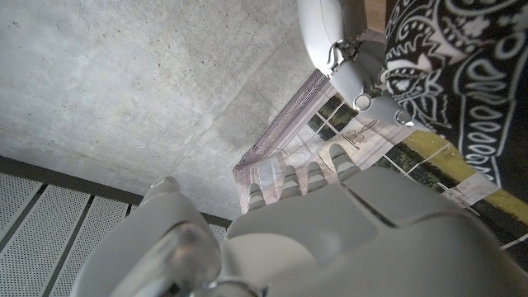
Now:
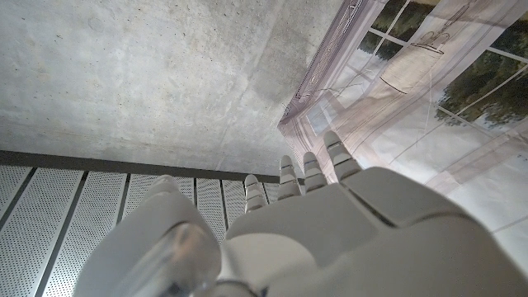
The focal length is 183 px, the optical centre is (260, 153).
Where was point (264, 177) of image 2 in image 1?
[209, 217]
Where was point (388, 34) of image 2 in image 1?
[328, 121]
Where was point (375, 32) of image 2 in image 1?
[320, 116]
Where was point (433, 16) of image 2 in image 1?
[356, 119]
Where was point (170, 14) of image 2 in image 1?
[149, 45]
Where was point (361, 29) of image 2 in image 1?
[311, 110]
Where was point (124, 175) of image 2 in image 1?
[38, 184]
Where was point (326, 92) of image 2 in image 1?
[278, 152]
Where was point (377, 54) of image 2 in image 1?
[319, 133]
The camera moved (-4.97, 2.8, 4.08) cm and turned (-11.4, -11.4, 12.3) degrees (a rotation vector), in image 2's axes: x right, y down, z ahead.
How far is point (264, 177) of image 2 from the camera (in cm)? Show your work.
In image 1: (209, 217)
Lens distortion: small, but non-square pixels can throw off triangulation
Depth by eye ~ 162.6 cm
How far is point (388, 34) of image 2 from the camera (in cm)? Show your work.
In image 1: (328, 121)
Lens distortion: small, but non-square pixels can throw off triangulation
Depth by eye ~ 60.3 cm
